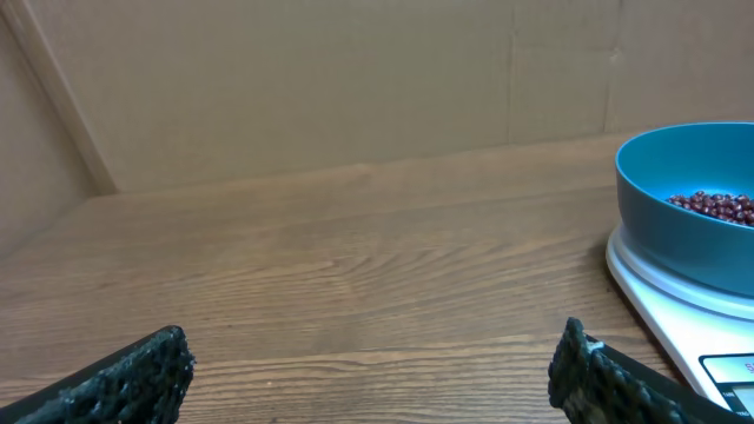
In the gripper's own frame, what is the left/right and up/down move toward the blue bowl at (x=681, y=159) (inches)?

right: 10.5 inches, then down: 1.3 inches

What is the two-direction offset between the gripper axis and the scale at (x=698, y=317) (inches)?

right: 8.6 inches, then down: 4.1 inches

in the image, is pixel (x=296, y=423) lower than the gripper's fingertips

yes

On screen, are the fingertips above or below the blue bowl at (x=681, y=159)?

below

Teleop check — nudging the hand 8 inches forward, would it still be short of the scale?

no

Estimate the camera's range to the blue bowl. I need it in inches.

13.2 inches

